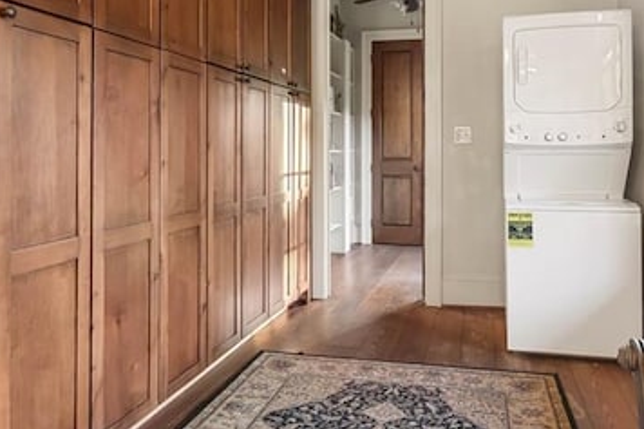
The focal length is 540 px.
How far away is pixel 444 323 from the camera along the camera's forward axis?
328cm

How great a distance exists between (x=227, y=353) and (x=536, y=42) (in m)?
2.26

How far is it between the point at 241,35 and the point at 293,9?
0.82m

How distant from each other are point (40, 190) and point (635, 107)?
9.53 feet

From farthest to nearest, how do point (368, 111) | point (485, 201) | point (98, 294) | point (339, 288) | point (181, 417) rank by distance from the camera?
point (368, 111)
point (339, 288)
point (485, 201)
point (181, 417)
point (98, 294)

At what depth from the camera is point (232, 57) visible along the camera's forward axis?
2.65m

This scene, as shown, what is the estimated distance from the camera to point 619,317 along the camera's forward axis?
2584 mm

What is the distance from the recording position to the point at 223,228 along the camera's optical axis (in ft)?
8.67

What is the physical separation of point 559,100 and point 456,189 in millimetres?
1014

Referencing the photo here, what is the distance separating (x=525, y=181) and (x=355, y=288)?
1.72 meters

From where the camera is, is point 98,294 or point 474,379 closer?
point 98,294

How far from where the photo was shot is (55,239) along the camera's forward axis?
1.65 m

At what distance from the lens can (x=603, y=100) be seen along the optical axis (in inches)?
105

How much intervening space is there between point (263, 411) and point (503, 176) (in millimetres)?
1898

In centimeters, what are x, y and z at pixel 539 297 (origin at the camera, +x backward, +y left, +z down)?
(-266, -111, 42)

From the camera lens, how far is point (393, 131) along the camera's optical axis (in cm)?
617

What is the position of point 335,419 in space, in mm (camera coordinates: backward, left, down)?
(-2119, -63, 776)

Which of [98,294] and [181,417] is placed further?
[181,417]

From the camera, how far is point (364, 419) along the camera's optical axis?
6.92 feet

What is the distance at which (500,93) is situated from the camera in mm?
3419

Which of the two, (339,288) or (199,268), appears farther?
(339,288)

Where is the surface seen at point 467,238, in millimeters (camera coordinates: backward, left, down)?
(-3585, -998, 154)

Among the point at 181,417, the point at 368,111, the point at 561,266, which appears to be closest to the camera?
the point at 181,417
